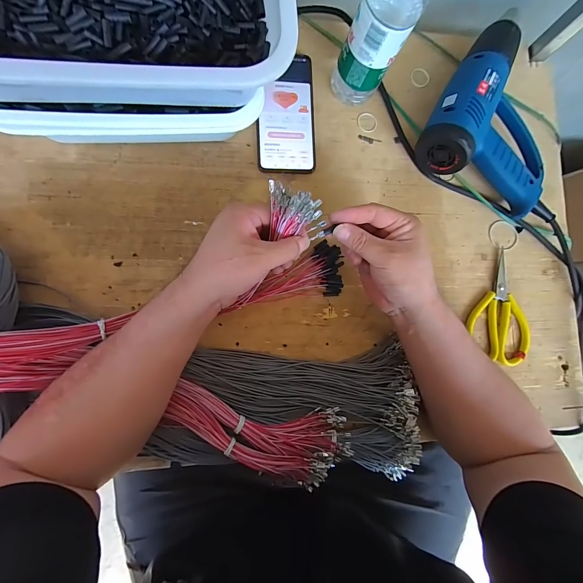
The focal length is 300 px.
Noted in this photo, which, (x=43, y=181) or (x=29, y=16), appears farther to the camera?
(x=43, y=181)

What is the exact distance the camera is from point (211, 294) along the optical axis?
28.0cm

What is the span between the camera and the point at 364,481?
1.607 feet

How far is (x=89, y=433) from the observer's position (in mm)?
269

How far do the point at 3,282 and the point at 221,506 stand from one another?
0.38m

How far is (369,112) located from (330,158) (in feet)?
0.31

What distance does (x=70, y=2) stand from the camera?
24.5cm

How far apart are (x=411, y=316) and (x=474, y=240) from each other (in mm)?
206

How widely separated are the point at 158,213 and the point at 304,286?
20.7cm

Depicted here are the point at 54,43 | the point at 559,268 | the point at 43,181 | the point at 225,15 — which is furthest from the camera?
the point at 559,268

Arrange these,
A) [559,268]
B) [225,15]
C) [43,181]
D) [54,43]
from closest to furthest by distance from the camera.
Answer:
[54,43], [225,15], [43,181], [559,268]

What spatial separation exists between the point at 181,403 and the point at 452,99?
1.625 feet

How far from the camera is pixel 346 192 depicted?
1.371 feet

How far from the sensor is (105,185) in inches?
14.66

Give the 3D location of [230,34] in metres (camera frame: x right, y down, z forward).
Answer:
(-0.059, -0.249, 0.292)

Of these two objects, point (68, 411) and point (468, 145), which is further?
point (468, 145)

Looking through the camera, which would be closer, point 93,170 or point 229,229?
point 229,229

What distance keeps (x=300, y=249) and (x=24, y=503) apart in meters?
0.32

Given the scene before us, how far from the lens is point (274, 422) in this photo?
369mm

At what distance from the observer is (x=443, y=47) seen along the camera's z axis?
0.45m

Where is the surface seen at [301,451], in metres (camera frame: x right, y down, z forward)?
(0.012, 0.194, 0.364)

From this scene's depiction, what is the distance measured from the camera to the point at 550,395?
0.45 metres

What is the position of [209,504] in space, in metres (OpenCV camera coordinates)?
(-0.115, 0.302, 0.426)
